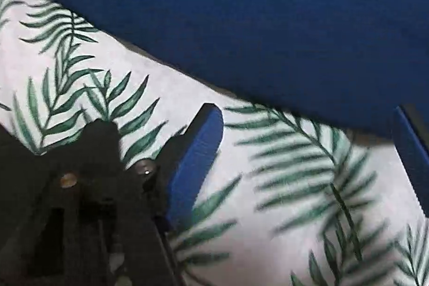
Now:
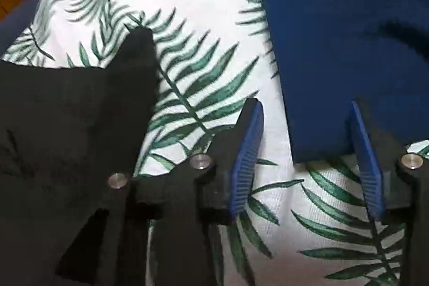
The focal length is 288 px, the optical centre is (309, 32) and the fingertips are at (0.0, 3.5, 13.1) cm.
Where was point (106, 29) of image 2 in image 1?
[61, 75]
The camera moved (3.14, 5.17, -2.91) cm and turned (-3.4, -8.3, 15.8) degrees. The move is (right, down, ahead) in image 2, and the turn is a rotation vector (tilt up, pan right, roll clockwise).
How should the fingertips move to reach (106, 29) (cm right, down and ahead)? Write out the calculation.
Same point in image 1: (61, 75)
Lens distortion: too large to triangulate
Depth ≈ 15.5 cm
Right of the camera ≈ -13.4 cm
Down from the camera ≈ -0.2 cm
Offset = (right, down, depth) − fingertips = (-13.4, -0.2, 15.5) − (0.0, 3.5, 13.1) = (-13.4, -3.7, 2.4) cm
Between the fingers? no
